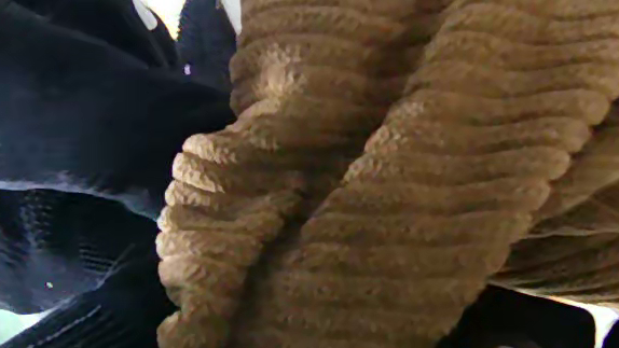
In this image, the depth of pixel (547, 166) is roughly 70 millimetres.
Pixel (535, 37) sits 70 millimetres from the camera.
Pixel (272, 189) is at a depth of 75 millimetres.
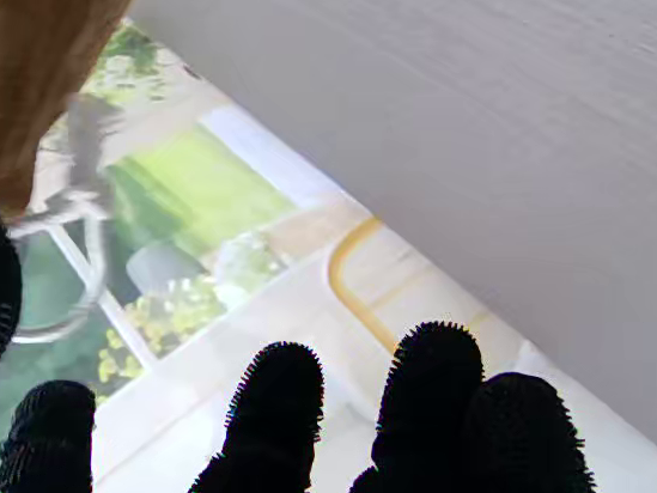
In this image, the depth of pixel (576, 102) is roughly 285 millimetres.
Pixel (498, 140) sits 344 millimetres from the camera.
Pixel (309, 147) is at a depth of 553 millimetres.
